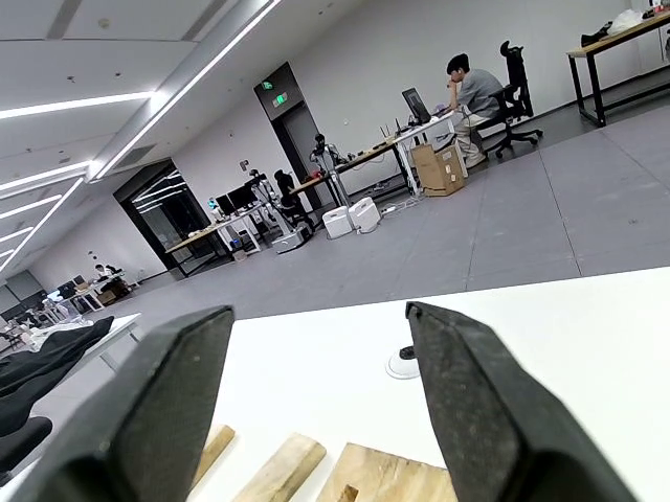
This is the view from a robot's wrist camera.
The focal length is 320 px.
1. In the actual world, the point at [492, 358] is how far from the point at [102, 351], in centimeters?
143.1 cm
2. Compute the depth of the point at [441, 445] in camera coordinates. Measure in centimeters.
About 7.9 cm from the camera.
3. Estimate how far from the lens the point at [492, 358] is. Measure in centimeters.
It's about 6.5 cm away.
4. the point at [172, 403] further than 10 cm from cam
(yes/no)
no
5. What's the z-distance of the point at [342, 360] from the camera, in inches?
About 16.6 in from the camera.
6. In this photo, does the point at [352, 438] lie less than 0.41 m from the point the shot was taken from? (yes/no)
yes
